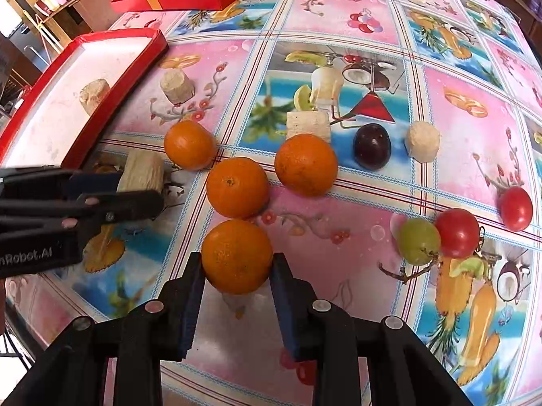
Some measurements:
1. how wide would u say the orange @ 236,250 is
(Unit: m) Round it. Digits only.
0.03
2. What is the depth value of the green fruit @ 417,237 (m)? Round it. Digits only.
0.10
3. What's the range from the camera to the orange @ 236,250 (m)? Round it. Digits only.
0.11
